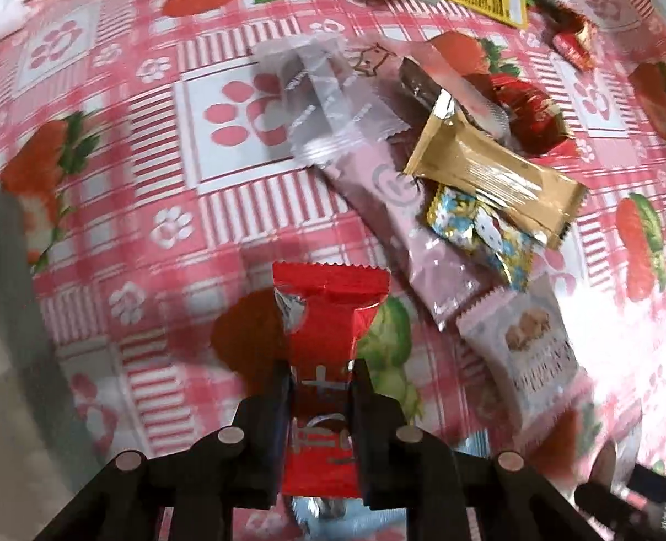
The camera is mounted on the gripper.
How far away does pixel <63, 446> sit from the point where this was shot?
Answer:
11.6 cm
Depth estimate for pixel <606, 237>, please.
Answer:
17.2 cm
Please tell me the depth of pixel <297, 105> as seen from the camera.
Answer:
13.4 cm
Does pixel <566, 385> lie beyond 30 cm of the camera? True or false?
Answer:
false
